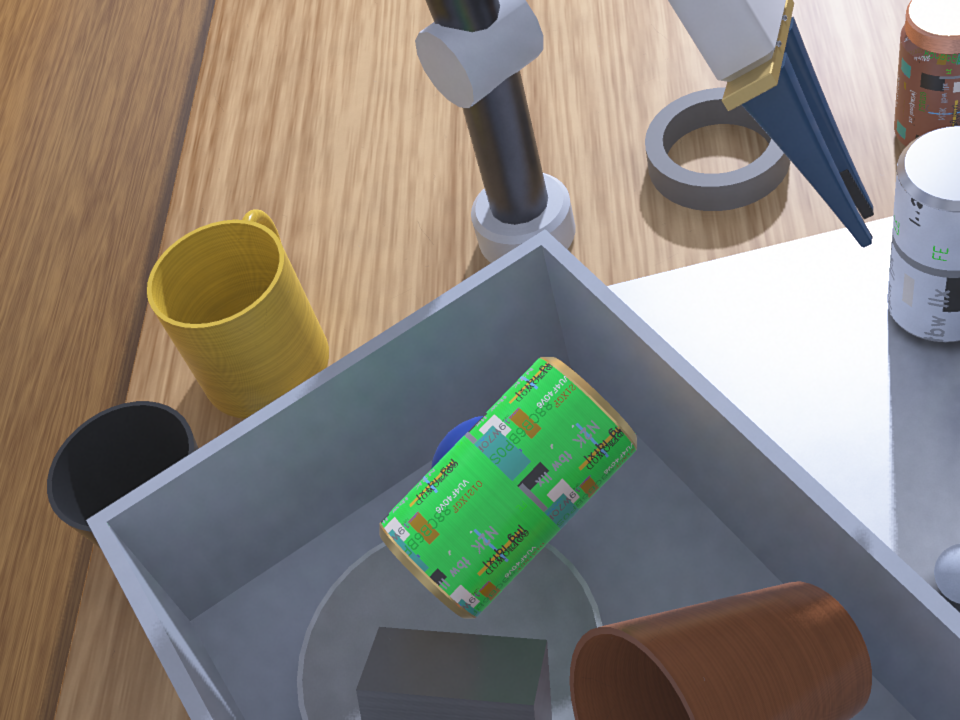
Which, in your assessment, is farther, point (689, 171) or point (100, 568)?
point (689, 171)

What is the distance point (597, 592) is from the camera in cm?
71.1

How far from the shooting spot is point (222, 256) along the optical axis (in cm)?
84.7

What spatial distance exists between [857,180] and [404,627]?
345 mm

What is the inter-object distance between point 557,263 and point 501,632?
21.0 cm

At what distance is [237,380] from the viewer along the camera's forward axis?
0.813 m

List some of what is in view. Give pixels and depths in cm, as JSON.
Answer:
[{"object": "mug", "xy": [247, 340], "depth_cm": 78.7}]

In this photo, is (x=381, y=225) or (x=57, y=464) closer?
(x=57, y=464)

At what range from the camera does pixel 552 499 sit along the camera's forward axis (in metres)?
0.594

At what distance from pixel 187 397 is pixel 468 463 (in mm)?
336

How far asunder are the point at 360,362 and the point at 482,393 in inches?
4.17

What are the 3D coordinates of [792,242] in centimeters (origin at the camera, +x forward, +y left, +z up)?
(84.3, -20.9, 7.9)

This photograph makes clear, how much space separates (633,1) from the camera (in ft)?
3.406

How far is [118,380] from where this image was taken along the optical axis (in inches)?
44.66

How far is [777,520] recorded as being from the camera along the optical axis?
2.111ft

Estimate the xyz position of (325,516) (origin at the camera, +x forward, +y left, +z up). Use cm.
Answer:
(76.4, 9.4, -9.5)

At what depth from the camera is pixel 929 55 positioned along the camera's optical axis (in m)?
0.803
